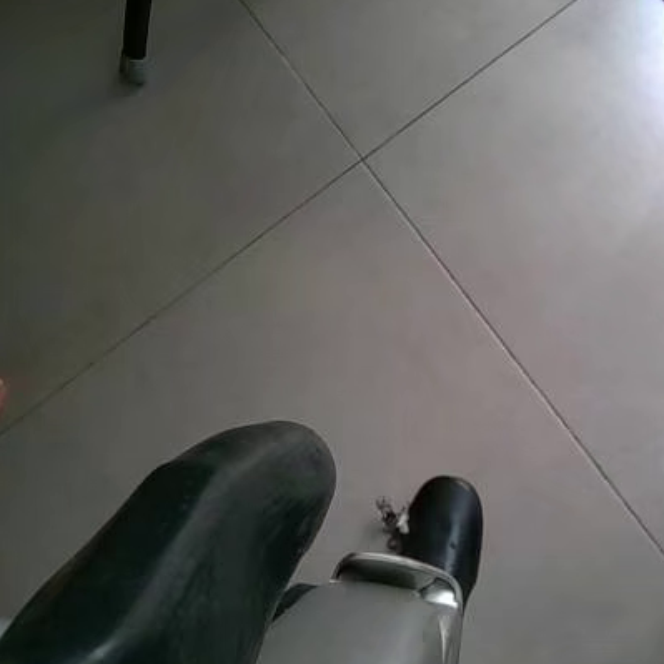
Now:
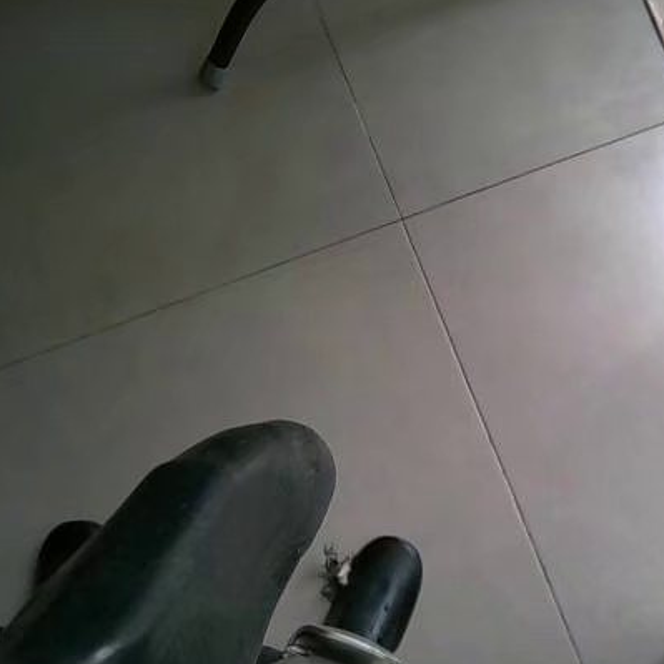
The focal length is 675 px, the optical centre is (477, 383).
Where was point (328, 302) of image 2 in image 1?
[313, 263]
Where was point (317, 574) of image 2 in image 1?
[378, 530]
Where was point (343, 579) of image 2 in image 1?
[404, 528]
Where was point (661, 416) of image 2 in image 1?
out of view
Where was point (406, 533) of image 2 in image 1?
[455, 470]
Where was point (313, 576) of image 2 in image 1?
[375, 532]
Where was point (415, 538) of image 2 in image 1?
[464, 472]
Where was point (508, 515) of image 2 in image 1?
[549, 424]
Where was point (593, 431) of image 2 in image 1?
[613, 318]
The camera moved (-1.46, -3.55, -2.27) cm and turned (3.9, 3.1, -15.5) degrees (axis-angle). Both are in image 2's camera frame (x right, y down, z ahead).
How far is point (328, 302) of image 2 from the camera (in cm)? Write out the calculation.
In image 1: (313, 263)
Lens distortion: small
Corrected for the turn = (313, 263) rotated by (-3.9, -3.1, 15.5) degrees = (309, 264)
Shift in y = 264 - 302 = -38 px
Pixels from centre = 264 - 383 = -119 px
Depth = (focal length * move down - pixels from centre * move ahead) / shift = (675 * (-3.55) - (-119) * (-2.27)) / (-38) = (-2396.25 - 270.13) / (-38) = -2666.38 / (-38) = 70.2 cm
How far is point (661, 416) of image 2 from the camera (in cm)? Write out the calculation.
In image 1: out of view, so can't triangulate
Estimated depth: about 68.7 cm
